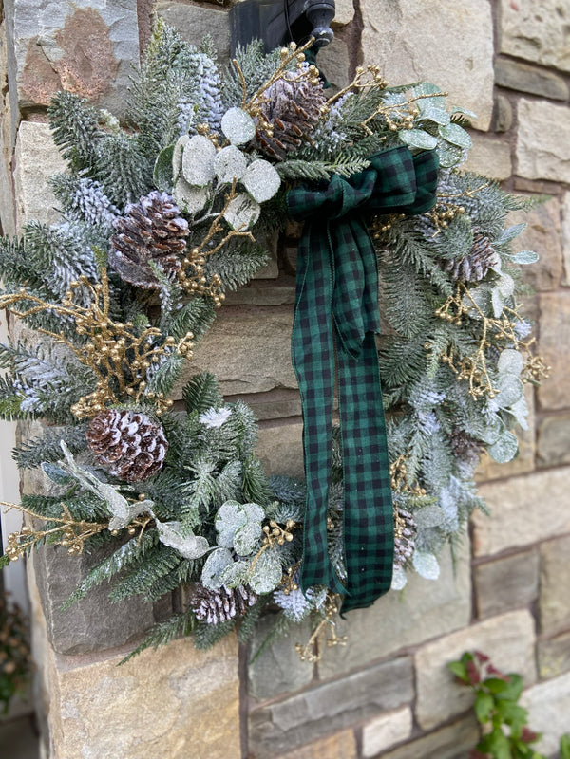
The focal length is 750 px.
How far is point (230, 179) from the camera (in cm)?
61.0
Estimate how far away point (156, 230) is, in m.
0.60
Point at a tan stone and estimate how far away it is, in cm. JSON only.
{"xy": [406, 616], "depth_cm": 90.4}
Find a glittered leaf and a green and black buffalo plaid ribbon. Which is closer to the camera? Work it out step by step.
Glittered leaf: at (199, 161), depth ≈ 60.1 cm
Green and black buffalo plaid ribbon: at (351, 360), depth ≈ 68.6 cm
Comparison: 60.1 < 68.6
Answer: glittered leaf
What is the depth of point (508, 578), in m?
1.01
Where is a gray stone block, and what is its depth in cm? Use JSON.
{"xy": [506, 583], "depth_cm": 101.2}
